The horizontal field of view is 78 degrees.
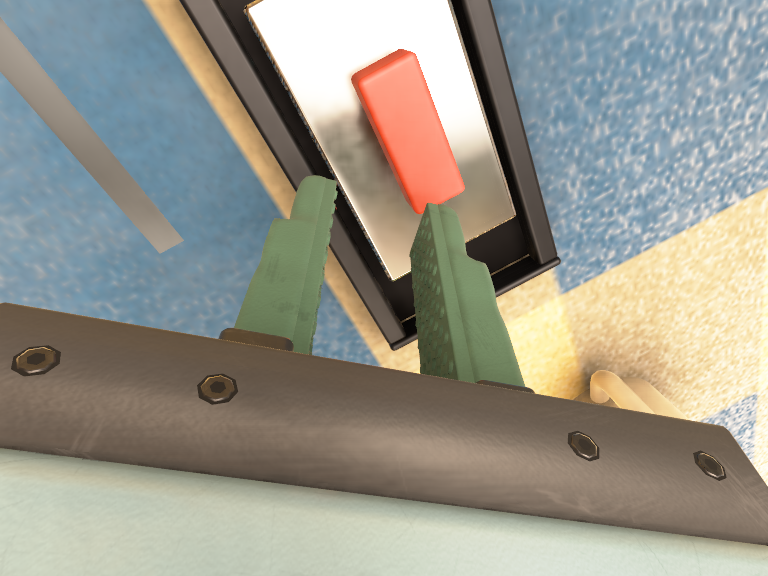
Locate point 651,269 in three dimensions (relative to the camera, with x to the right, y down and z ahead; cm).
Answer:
(14.6, -1.0, 25.7)

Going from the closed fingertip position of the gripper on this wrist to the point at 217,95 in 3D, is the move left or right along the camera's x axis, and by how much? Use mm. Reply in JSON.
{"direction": "left", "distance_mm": 55}

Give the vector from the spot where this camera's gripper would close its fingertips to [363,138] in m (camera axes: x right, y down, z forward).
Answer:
(-0.004, -0.030, 0.013)

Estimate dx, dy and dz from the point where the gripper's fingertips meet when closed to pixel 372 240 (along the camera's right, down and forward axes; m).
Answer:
(-0.002, 0.004, 0.034)

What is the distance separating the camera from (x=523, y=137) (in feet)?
0.606

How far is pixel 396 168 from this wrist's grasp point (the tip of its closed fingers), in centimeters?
2.0

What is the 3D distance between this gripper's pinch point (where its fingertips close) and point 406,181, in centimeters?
1.9

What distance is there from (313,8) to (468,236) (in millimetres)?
100

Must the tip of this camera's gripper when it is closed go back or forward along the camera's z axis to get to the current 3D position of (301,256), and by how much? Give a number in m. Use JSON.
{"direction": "back", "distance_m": 0.045}

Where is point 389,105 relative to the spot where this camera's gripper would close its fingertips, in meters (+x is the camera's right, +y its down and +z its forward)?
(0.004, -0.034, -0.005)

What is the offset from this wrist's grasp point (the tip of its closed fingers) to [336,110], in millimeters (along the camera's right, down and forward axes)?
(-13, -37, 6)

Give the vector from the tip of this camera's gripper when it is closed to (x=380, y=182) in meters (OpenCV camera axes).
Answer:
(0.001, -0.016, 0.023)

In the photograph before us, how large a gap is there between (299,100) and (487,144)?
70mm

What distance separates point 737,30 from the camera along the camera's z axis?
0.651 feet

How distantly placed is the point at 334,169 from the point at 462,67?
0.056 meters

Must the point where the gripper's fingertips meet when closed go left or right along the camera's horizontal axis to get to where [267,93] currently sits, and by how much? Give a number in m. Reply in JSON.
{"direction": "left", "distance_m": 0.036}

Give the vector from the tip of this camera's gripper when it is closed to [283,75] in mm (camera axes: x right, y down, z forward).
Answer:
(-29, -44, -3)

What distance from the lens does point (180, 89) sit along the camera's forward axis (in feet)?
0.527

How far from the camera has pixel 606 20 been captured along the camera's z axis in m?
0.183

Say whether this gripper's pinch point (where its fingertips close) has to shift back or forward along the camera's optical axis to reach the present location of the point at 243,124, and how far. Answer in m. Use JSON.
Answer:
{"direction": "forward", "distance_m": 0.020}
